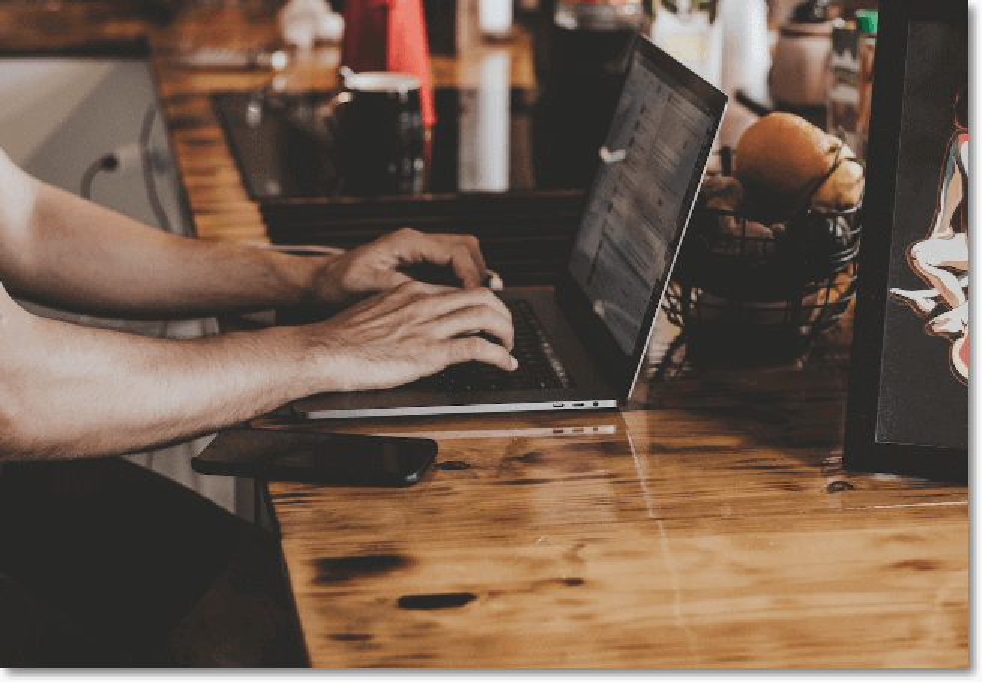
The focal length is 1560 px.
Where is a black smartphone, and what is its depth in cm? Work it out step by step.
Location: (317, 457)
Opposite edges: (194, 457), (431, 460)
Size in the image = √((431 − 194)² + (460 − 457)²) = 237 px
Physical size ≈ 14.9 cm
Distance from the camera = focal length × physical size / size in the image = 1560 × 14.9 / 237 = 98.1 cm
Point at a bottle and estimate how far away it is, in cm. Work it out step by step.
Location: (865, 74)
Opposite edges: (862, 158), (868, 11)
Size in the image = √((868 − 862)² + (158 − 11)²) = 147 px
Physical size ≈ 12.8 cm
Distance from the camera = focal length × physical size / size in the image = 1560 × 12.8 / 147 = 135.8 cm
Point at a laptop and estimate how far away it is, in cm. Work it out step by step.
Location: (595, 271)
Opposite edges: (475, 412), (721, 93)
Size in the image = √((721 − 475)² + (412 − 93)²) = 403 px
Physical size ≈ 28.3 cm
Distance from the camera = focal length × physical size / size in the image = 1560 × 28.3 / 403 = 109.5 cm
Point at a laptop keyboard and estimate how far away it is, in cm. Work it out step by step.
Location: (526, 355)
Opposite edges: (413, 386), (553, 349)
Size in the image = √((553 − 413)² + (386 − 349)²) = 145 px
Physical size ≈ 10.3 cm
Distance from the camera = focal length × physical size / size in the image = 1560 × 10.3 / 145 = 110.8 cm
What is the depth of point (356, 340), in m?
1.087
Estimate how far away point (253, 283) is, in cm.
126.7
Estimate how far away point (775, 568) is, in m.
0.897
